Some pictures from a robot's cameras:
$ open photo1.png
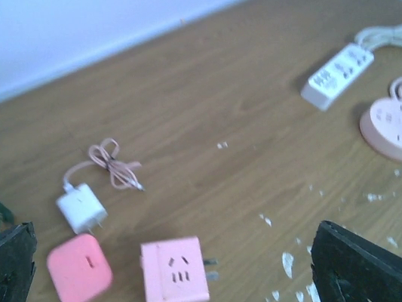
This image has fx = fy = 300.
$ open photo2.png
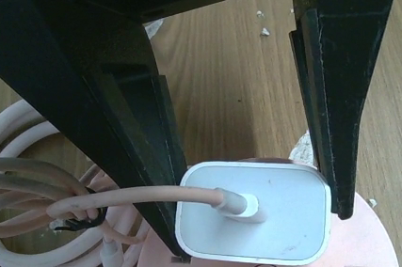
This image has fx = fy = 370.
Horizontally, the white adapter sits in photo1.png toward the left.
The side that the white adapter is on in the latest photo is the right.
